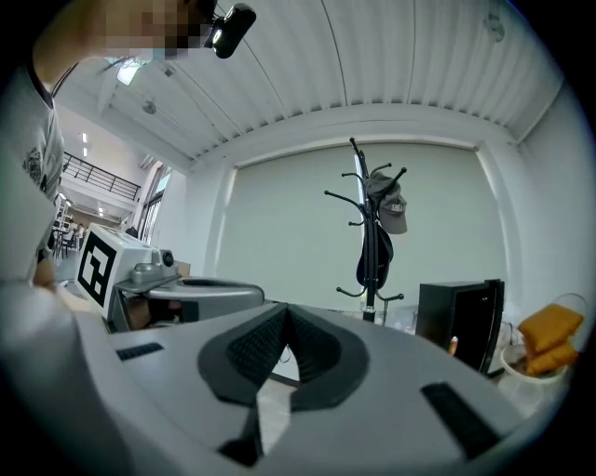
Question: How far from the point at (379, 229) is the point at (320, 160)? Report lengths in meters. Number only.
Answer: 1.35

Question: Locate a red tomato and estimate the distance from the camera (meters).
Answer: not visible

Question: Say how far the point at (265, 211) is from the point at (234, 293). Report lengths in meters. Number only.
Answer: 1.60

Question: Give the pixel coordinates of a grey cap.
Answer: (392, 209)

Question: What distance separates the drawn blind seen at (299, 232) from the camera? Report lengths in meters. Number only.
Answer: 1.45

